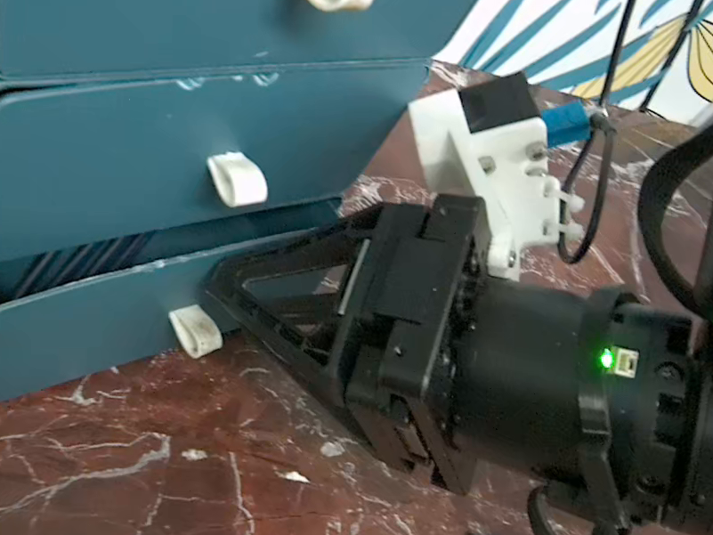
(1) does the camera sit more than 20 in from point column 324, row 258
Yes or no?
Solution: no
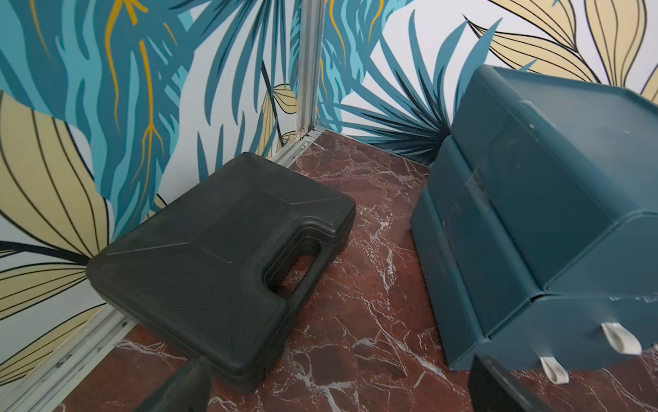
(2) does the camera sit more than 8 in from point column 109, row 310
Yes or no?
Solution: yes
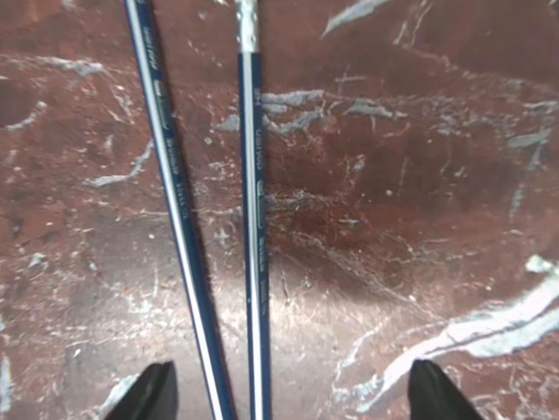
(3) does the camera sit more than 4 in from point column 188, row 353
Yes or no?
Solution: yes
